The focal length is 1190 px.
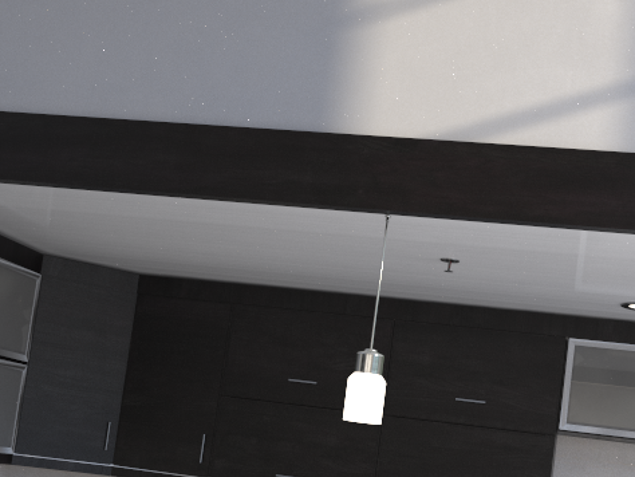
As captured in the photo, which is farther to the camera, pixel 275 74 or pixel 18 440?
pixel 18 440

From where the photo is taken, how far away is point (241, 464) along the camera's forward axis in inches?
199

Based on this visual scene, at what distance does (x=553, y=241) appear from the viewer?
3.55 metres

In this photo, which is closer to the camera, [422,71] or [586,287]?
[422,71]

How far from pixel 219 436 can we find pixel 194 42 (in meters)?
2.28

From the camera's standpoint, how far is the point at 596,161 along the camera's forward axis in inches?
116

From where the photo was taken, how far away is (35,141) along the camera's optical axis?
330cm

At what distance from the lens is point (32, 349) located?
503 centimetres

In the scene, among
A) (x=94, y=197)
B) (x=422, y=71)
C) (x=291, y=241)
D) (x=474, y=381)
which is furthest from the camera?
(x=474, y=381)

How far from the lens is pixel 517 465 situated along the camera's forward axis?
4.80 meters

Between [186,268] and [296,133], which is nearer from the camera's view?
[296,133]

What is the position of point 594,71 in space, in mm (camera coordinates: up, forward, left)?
(416, 3035, -695)

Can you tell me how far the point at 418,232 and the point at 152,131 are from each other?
92 cm

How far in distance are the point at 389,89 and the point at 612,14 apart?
0.59 meters

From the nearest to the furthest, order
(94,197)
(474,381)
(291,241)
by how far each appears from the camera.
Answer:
(94,197) < (291,241) < (474,381)

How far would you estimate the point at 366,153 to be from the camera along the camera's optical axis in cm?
309

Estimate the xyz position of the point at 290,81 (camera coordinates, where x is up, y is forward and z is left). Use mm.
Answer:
(415, 3206, 73)

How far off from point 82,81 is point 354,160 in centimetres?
82

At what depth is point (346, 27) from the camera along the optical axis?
3.21m

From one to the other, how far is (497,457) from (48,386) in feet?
6.31

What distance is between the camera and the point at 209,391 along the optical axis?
5146 millimetres

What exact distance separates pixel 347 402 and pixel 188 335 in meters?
2.26

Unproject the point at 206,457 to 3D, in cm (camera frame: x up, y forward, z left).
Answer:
(-95, 509, 48)
